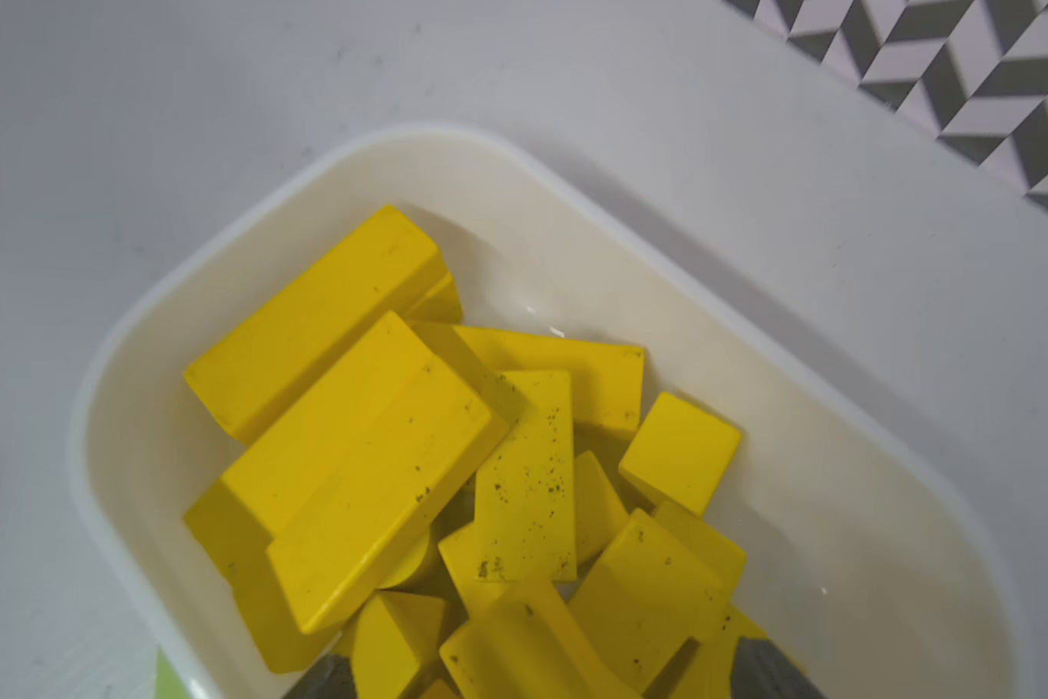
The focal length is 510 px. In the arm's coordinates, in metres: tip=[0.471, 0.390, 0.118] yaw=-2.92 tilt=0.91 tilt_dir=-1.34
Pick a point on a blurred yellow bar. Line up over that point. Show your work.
Blurred yellow bar: pixel (549, 697)
Spot straight below the gripper: (526, 666)
Error right in the image: about 0.006 m
Error up in the image: about -0.006 m
Image right, in the arm's axes = (cos(yaw), sin(yaw)) = (cos(-2.92), sin(-2.92)) = (-0.976, -0.220)
Image up, in the arm's axes = (-sin(yaw), cos(yaw)) = (0.220, -0.976)
Move = error right * image right + error up * image up = 0.006 * (-0.976, -0.220) + (-0.006) * (0.220, -0.976) = (-0.007, 0.005) m
Target = tip + move = (0.471, 0.390) + (-0.007, 0.005) = (0.464, 0.395) m
Length of the move = sqrt((-0.007)^2 + 0.005^2) = 0.009 m
Lined up already (within 0.02 m)? 0.009 < 0.02, so yes
